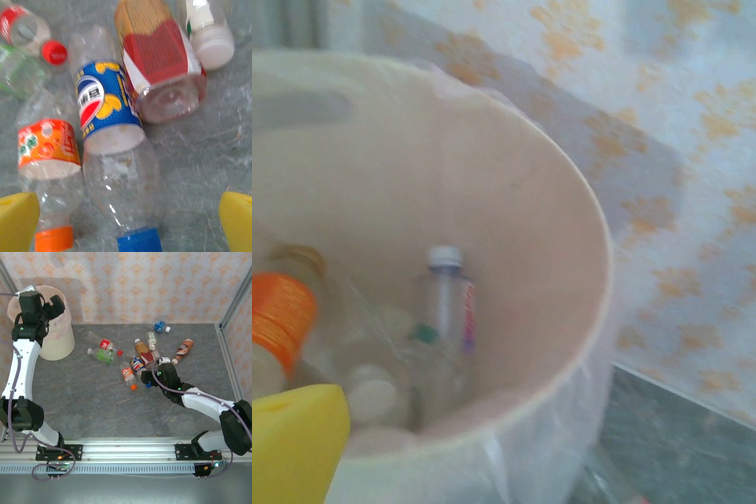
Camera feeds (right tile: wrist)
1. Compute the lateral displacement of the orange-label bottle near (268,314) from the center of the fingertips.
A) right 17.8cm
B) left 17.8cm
B
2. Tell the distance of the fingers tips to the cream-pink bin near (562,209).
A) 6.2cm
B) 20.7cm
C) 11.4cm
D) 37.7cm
B
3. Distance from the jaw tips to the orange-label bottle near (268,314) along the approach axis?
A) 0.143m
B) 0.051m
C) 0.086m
A
